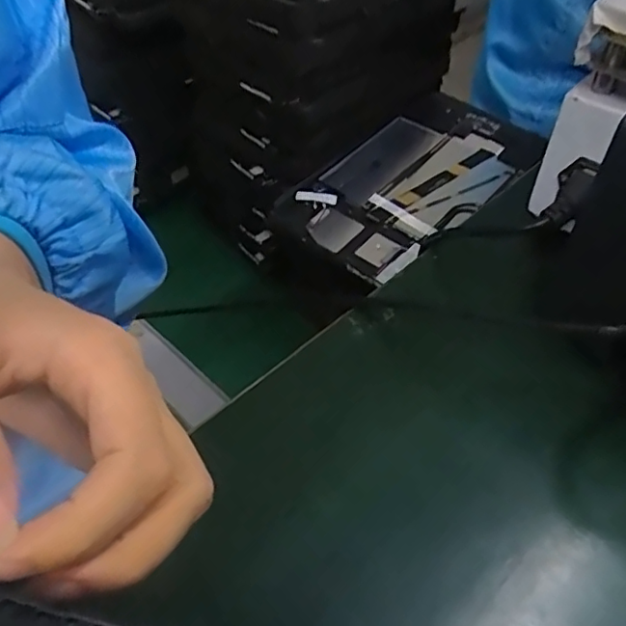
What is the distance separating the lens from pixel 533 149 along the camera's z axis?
1.763 feet

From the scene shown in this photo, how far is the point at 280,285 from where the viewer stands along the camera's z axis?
0.645 metres

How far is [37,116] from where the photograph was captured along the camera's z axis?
31.0cm

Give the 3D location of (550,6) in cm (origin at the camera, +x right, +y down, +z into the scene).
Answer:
(26.3, -34.0, 64.1)

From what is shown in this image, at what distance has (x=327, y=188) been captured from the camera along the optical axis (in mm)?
510

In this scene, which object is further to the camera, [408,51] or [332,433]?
[408,51]

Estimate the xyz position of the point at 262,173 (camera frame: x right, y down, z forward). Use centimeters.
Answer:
(-4.8, -13.4, 55.7)

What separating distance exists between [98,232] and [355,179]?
0.294 m

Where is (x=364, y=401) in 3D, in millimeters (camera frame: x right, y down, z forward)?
(34, 59, 388)

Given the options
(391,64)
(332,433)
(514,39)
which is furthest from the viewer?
(514,39)

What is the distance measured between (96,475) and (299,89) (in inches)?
15.98

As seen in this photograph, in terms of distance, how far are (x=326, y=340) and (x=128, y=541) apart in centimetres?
26.3

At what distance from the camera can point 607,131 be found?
319 millimetres

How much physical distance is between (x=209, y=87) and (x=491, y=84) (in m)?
0.374

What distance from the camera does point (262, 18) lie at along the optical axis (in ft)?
1.467

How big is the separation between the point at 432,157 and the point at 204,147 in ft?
0.812

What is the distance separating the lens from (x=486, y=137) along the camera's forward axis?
0.549 m

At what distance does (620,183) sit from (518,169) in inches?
10.55

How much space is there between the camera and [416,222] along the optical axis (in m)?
0.484

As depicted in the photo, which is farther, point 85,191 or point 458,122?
point 458,122

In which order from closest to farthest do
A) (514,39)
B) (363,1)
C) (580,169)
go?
(580,169) < (363,1) < (514,39)

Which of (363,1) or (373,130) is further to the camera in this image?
(373,130)

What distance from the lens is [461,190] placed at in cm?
50.9
